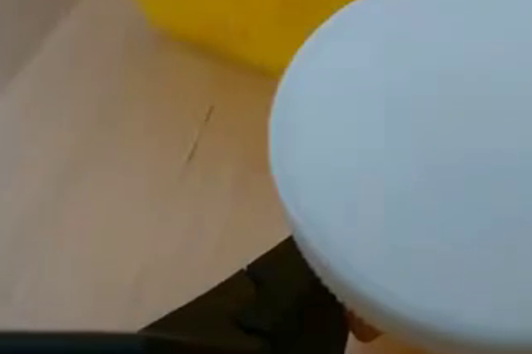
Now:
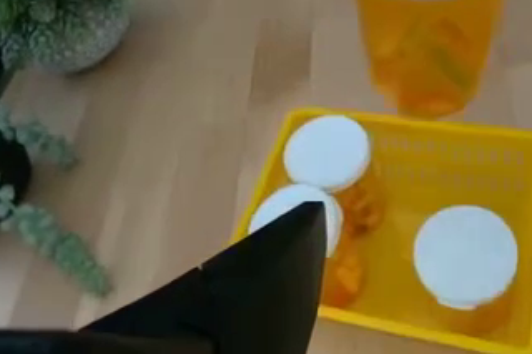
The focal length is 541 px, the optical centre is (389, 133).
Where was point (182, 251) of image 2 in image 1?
out of view
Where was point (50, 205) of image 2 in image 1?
out of view
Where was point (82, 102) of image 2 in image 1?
out of view
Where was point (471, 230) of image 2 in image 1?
out of view
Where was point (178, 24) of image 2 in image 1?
out of view
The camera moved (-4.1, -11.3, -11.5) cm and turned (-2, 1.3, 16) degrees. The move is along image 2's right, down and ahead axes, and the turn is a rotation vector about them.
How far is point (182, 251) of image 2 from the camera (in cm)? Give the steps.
Same point in image 1: out of view, so can't triangulate
Depth by eye ≈ 33.5 cm
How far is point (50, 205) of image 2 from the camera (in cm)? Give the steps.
Same point in image 1: out of view, so can't triangulate
Depth by eye ≈ 37.4 cm
